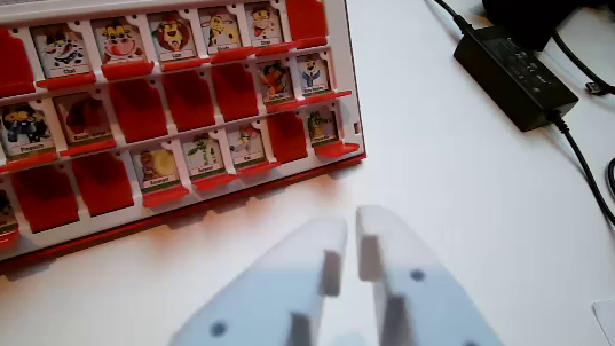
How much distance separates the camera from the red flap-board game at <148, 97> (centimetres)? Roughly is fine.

Roughly 25 centimetres.

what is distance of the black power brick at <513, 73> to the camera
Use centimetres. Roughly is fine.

Roughly 39 centimetres.

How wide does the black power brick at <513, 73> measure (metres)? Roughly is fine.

Roughly 0.06 metres.

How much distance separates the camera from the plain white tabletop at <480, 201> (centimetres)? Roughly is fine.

Roughly 33 centimetres.

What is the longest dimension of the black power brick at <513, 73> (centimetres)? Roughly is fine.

Roughly 12 centimetres.

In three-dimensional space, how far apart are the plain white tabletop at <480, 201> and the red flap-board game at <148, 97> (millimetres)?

Roughly 265 millimetres.

